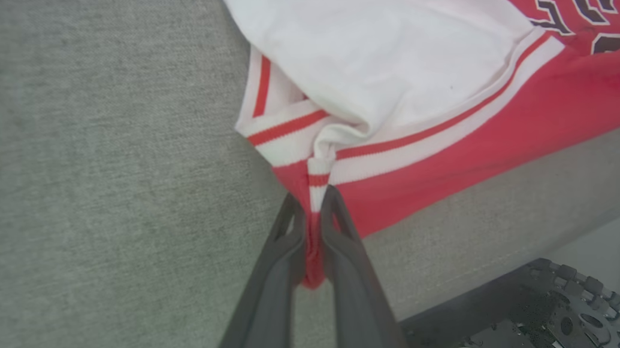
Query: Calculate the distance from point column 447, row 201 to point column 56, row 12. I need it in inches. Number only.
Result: 7.5
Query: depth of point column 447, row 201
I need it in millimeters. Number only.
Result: 149
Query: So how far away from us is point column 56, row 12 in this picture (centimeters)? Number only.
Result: 11.4
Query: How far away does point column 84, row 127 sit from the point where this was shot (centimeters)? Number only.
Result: 11.2
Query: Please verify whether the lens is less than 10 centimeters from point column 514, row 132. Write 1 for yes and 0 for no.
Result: 0
